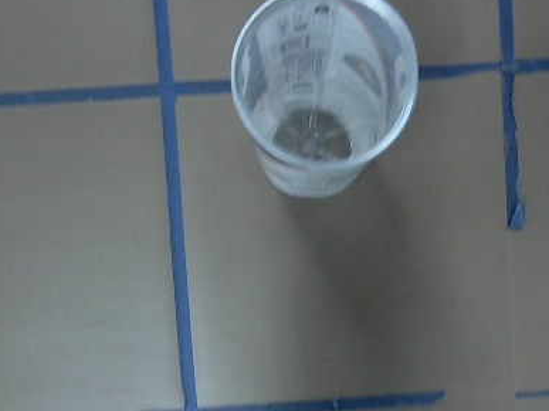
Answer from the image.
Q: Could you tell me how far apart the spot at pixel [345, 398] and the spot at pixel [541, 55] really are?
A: Straight-line distance, the spot at pixel [345, 398] to the spot at pixel [541, 55]: 28.8 cm.
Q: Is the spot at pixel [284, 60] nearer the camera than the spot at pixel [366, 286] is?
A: yes
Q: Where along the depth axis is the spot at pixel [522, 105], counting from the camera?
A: Along the camera's viewing axis, the spot at pixel [522, 105] is 47.7 cm out.
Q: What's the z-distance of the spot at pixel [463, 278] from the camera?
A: From the viewpoint of this photo, the spot at pixel [463, 278] is 47.7 cm away.
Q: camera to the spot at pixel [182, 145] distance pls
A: The range from the camera to the spot at pixel [182, 145] is 48.1 cm.
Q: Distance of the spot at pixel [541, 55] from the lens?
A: From the viewpoint of this photo, the spot at pixel [541, 55] is 47.7 cm away.
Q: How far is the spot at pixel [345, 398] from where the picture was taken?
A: From the lens, the spot at pixel [345, 398] is about 47.7 cm away.
